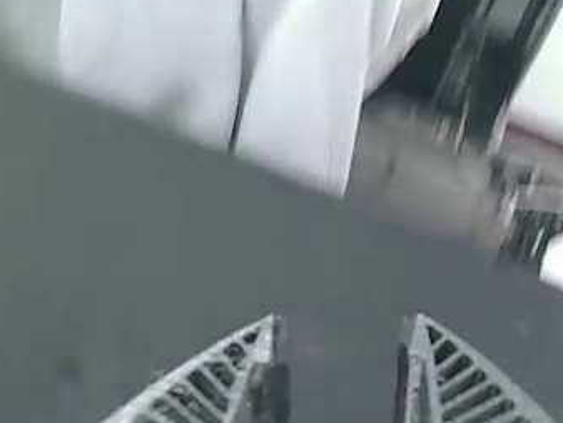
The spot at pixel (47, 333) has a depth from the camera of 46 cm.
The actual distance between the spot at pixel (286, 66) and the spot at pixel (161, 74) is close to 13 cm.
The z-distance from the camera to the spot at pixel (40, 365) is 44 cm.
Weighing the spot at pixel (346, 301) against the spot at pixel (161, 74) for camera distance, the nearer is the spot at pixel (346, 301).
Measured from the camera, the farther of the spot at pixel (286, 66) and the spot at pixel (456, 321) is the spot at pixel (286, 66).
